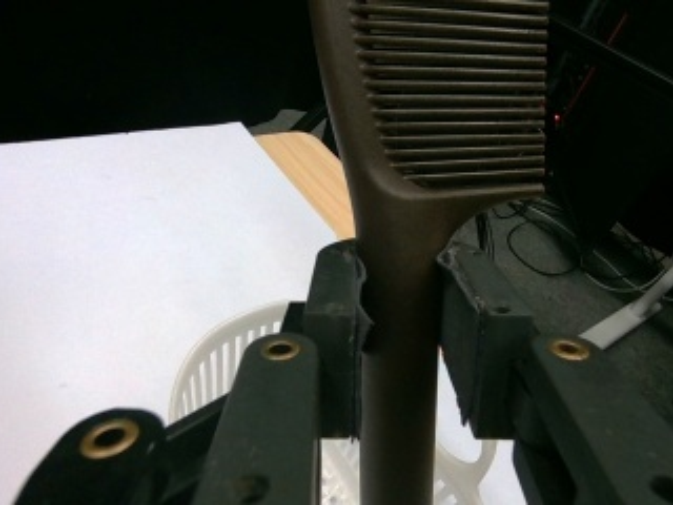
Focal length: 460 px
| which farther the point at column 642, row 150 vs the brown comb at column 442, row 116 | point at column 642, row 150 |
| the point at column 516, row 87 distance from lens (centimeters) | 9 |
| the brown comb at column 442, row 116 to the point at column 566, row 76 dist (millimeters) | 1840 |
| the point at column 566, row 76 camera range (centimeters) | 162 |
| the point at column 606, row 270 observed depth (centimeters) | 157 |
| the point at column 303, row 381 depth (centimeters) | 6 |
